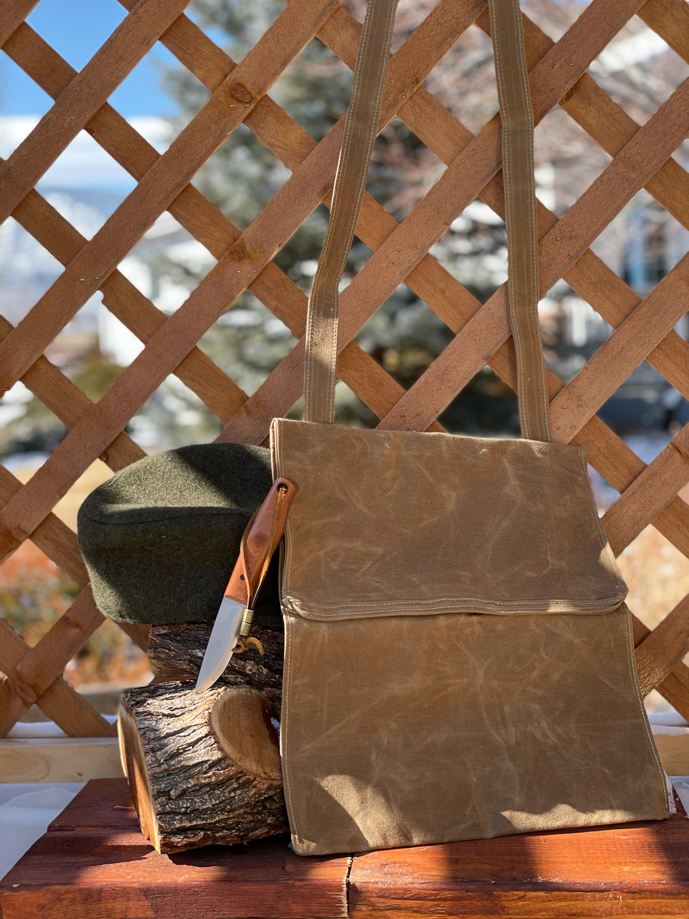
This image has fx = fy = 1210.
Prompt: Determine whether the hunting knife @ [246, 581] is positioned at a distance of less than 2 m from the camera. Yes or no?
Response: Yes

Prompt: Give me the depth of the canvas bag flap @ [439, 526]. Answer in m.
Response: 1.126 m, roughly.

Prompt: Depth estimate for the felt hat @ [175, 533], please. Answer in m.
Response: 1.074 m or so.

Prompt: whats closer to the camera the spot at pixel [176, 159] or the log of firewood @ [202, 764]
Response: That's the log of firewood @ [202, 764].

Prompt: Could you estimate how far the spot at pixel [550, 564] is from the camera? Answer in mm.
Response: The spot at pixel [550, 564] sits about 1145 mm away.

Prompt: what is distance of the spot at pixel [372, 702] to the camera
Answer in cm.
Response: Close to 105.8 cm.

